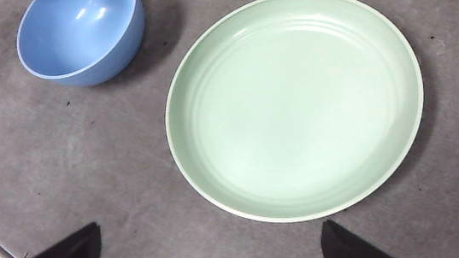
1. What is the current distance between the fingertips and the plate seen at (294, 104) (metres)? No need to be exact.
0.22
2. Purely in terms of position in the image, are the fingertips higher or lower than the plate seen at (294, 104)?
lower
